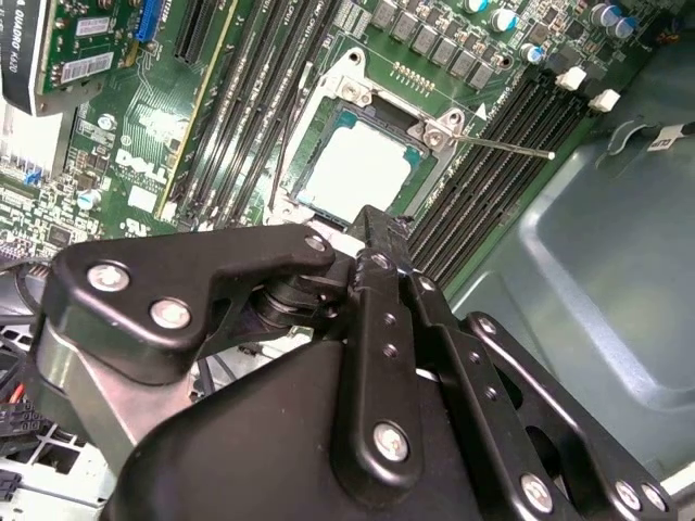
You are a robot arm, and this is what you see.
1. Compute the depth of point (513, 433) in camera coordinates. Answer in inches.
Close to 3.0 in.
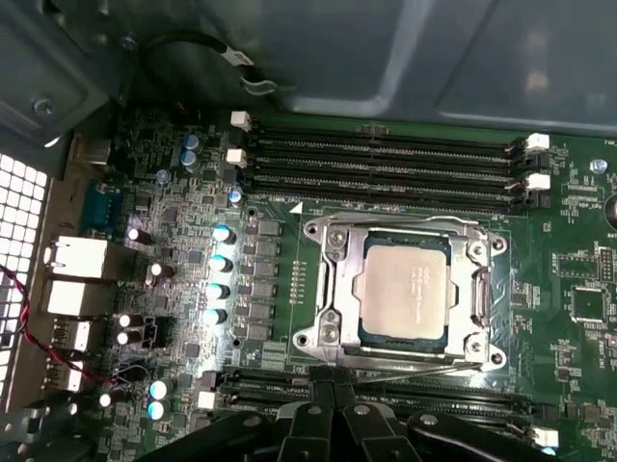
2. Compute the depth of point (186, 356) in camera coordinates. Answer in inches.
Close to 7.4 in.
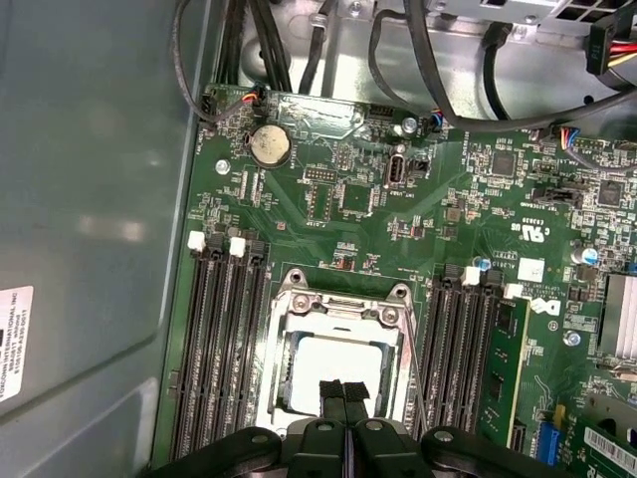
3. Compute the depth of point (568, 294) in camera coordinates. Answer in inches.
Close to 8.1 in.
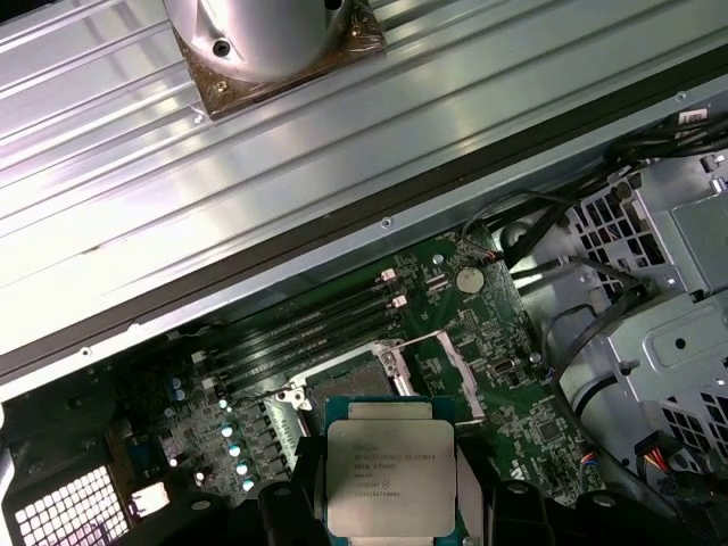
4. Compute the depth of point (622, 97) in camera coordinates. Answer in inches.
Close to 7.5 in.
